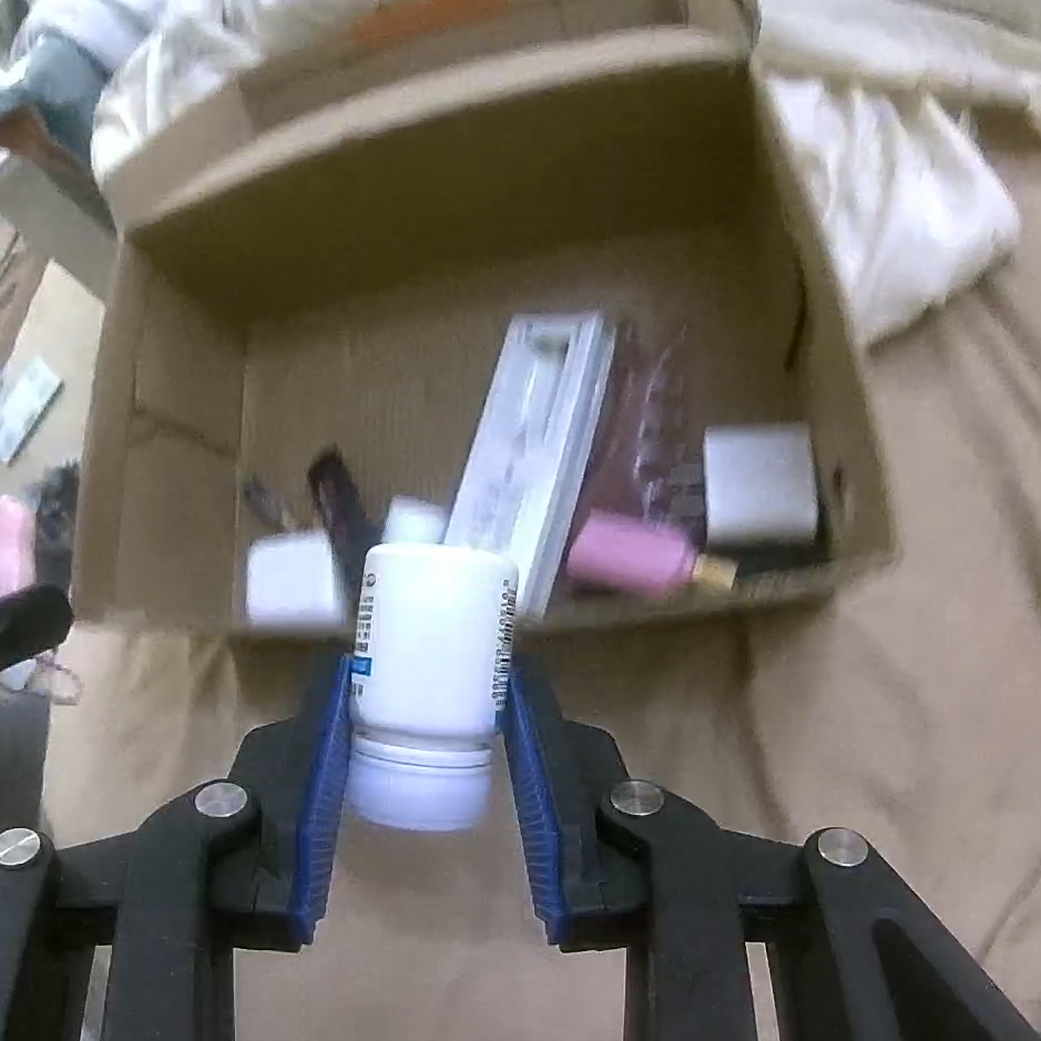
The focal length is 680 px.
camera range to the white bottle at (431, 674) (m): 0.104
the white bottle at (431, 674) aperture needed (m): 0.025
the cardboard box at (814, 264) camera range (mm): 177
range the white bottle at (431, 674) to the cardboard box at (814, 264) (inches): 6.7
